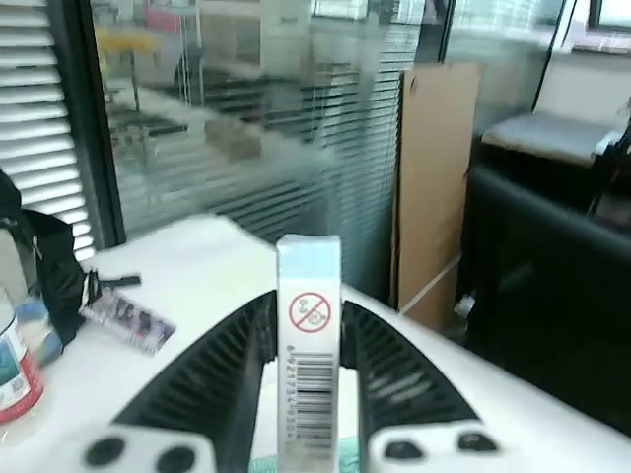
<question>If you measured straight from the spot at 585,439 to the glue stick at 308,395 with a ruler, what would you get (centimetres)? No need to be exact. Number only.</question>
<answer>48</answer>
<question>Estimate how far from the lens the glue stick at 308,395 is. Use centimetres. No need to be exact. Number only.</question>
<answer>13</answer>
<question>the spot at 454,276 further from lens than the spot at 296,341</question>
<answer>Yep.</answer>
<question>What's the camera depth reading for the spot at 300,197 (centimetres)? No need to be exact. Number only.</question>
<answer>109</answer>
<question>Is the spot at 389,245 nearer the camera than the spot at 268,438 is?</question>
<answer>Nope.</answer>
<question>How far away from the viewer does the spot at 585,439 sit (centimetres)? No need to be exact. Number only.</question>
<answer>48</answer>
